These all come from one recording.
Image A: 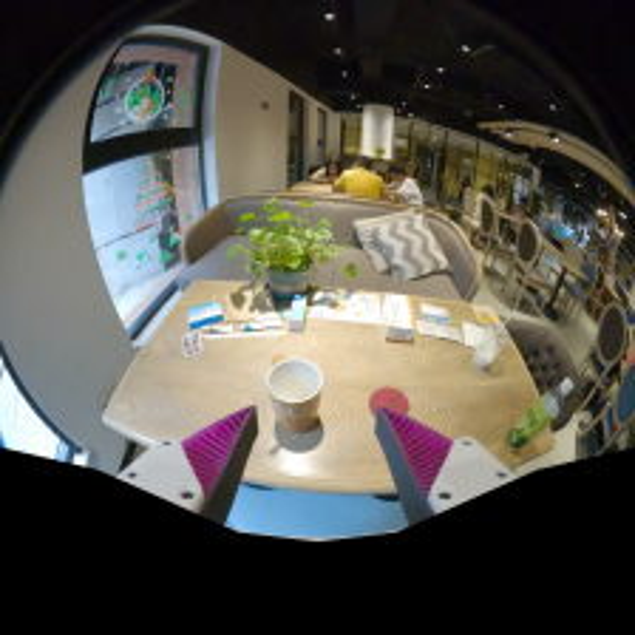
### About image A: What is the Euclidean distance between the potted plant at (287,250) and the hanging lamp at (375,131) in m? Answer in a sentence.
The distance of the potted plant at (287,250) from the hanging lamp at (375,131) is about 5.01 m.

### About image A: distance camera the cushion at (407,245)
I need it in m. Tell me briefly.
The cushion at (407,245) is at a depth of 1.34 m.

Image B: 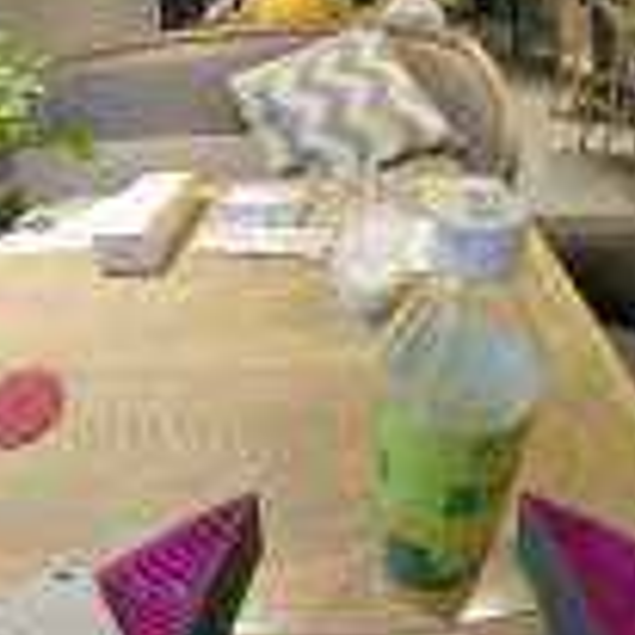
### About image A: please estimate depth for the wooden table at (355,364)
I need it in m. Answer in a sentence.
The distance from the camera to the wooden table at (355,364) is 0.58 m.

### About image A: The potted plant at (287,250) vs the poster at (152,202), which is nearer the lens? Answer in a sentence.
Of the potted plant at (287,250) and the poster at (152,202), the camera is closer to the potted plant.

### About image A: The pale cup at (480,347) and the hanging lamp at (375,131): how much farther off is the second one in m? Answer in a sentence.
The difference in camera distance, the hanging lamp at (375,131) minus the pale cup at (480,347), is 3.34 m.

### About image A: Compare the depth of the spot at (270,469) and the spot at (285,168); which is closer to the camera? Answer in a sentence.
Looking at the spot at (270,469) and the spot at (285,168), the camera sits closer to the spot at (270,469).

